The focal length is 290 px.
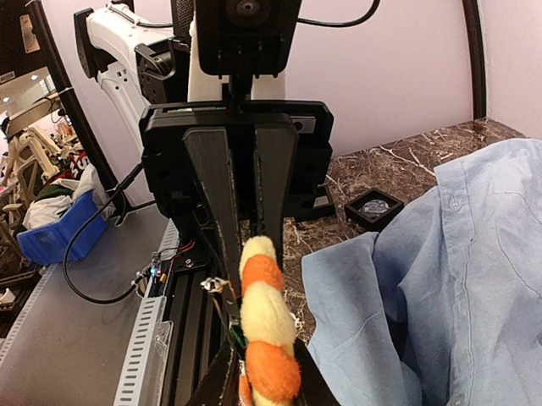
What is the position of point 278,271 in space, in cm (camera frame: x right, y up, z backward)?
(0.4, -2.0, -8.2)

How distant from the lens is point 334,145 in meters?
0.667

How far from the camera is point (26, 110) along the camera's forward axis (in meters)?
0.628

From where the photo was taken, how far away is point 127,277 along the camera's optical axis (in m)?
0.478

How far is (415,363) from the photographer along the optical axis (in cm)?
19.4

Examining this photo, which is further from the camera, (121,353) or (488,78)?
(488,78)

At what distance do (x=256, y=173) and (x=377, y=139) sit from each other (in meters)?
0.631

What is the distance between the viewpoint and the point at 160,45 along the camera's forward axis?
22.6 cm

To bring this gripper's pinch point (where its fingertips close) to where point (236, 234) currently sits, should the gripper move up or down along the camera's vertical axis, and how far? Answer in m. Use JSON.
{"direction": "up", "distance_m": 0.041}

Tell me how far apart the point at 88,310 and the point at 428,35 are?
0.934m

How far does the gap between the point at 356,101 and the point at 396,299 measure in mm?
513

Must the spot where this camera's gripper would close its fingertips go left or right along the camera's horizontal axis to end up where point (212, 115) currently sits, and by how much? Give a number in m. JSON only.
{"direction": "left", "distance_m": 0.024}

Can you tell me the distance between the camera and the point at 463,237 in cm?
20.3

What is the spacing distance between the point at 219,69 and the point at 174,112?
1.56 inches

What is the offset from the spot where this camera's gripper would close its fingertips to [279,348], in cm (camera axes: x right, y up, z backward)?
(0.4, 1.7, 2.9)

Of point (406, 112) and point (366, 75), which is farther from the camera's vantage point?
point (406, 112)

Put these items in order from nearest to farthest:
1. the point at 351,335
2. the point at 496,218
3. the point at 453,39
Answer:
the point at 496,218
the point at 351,335
the point at 453,39

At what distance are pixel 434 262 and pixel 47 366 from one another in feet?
1.807

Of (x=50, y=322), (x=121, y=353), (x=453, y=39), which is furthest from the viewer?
(x=453, y=39)

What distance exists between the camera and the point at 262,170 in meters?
0.118

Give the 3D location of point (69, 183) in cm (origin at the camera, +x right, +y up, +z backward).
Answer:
(-49.4, 5.0, -62.3)

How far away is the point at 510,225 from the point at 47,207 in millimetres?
816

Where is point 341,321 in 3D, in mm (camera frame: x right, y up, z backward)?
(71, -107, -241)

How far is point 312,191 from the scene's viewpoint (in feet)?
0.562

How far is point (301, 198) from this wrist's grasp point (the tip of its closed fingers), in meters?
0.097

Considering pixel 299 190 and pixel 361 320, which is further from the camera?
pixel 361 320

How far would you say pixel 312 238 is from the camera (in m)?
0.435
